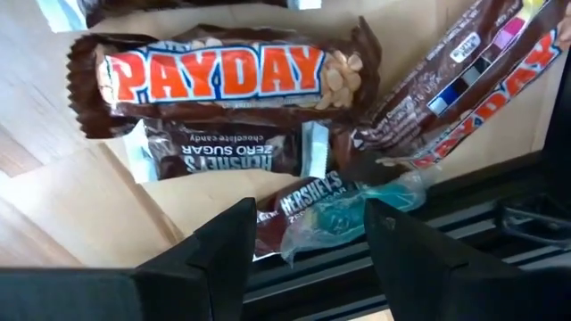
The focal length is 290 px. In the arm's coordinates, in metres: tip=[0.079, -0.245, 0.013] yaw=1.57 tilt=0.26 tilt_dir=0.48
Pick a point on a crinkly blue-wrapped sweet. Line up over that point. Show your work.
Crinkly blue-wrapped sweet: pixel (343, 214)
Going straight down, the gripper lands at: (304, 179)
Gap right in the picture ≈ 0.017 m
Gap up in the picture ≈ -0.016 m
Picture right, in the arm's axes = (cos(yaw), sin(yaw)) = (cos(1.57), sin(1.57)) = (0.001, 1.000)
Picture up, in the arm's axes = (-sin(yaw), cos(yaw)) = (-1.000, 0.001)
Move = gap right * picture right + gap up * picture up = 0.017 * (0.001, 1.000) + (-0.016) * (-1.000, 0.001) = (0.016, 0.017) m
New position = tip + move = (0.079, -0.245) + (0.016, 0.017) = (0.095, -0.228) m
Length of the move = sqrt(0.016^2 + 0.017^2) = 0.023 m
Lined up before the move (within 0.02 m)? 0.023 >= 0.02, so no
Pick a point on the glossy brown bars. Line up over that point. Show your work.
Glossy brown bars: pixel (223, 76)
Going straight down, the gripper lands at: (304, 179)
Gap right in the picture ≈ -0.027 m
Gap up in the picture ≈ 0.054 m
Picture right, in the arm's axes = (cos(yaw), sin(yaw)) = (cos(1.57), sin(1.57)) = (0.001, 1.000)
Picture up, in the arm's axes = (-sin(yaw), cos(yaw)) = (-1.000, 0.001)
Move = gap right * picture right + gap up * picture up = -0.027 * (0.001, 1.000) + 0.054 * (-1.000, 0.001) = (-0.054, -0.027) m
New position = tip + move = (0.079, -0.245) + (-0.054, -0.027) = (0.025, -0.272) m
Length of the move = sqrt((-0.054)^2 + (-0.027)^2) = 0.060 m
Lined up before the move (within 0.02 m)? 0.060 >= 0.02, so no
